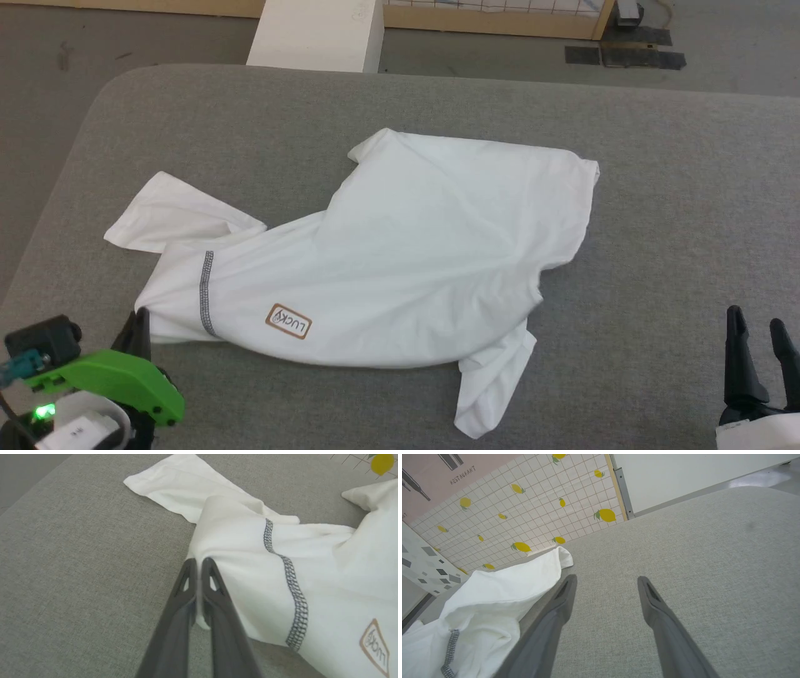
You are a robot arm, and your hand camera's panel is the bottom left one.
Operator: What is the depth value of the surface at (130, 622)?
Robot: Roughly 17.9 centimetres.
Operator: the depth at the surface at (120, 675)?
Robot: Roughly 16.1 centimetres.
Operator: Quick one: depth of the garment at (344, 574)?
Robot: Roughly 20.9 centimetres.
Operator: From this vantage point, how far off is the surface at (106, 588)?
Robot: Roughly 18.9 centimetres.
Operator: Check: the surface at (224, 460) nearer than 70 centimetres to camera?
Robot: Yes.
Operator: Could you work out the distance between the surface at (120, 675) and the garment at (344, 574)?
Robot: Roughly 22.3 centimetres.
